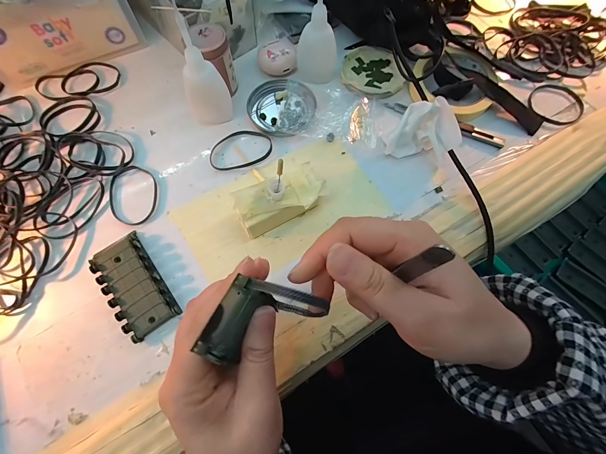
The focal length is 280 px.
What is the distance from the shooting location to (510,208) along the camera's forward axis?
0.940 ft

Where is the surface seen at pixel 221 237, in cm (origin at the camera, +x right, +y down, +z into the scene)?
(-8.0, 1.0, 27.6)

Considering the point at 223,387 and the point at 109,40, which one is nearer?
the point at 223,387

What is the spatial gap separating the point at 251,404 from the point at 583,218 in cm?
68.4

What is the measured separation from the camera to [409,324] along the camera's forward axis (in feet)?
0.454

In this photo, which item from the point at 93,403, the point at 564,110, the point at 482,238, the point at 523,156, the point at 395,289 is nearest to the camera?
the point at 395,289

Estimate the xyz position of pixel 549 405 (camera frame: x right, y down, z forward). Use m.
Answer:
(0.131, 0.095, 0.148)

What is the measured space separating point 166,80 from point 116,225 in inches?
7.61

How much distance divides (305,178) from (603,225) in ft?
2.023

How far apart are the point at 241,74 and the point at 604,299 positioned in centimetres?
68.0

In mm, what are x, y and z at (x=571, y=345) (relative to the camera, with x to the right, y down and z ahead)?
(144, 64, 151)

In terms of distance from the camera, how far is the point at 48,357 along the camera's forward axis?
23.8 cm

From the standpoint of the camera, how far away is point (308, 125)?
1.029 ft

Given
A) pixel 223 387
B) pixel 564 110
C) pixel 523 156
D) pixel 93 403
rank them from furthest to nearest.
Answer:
pixel 564 110, pixel 523 156, pixel 93 403, pixel 223 387

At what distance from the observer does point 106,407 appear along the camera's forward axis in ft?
0.738

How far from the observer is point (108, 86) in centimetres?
34.5

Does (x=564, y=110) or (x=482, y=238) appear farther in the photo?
(x=564, y=110)

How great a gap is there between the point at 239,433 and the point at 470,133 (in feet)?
1.166

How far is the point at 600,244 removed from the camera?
510 mm

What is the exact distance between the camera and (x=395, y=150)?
1.004 ft

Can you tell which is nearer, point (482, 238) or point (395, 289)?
point (395, 289)

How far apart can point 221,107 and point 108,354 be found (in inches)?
10.28

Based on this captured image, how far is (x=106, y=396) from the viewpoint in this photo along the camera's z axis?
0.227 meters
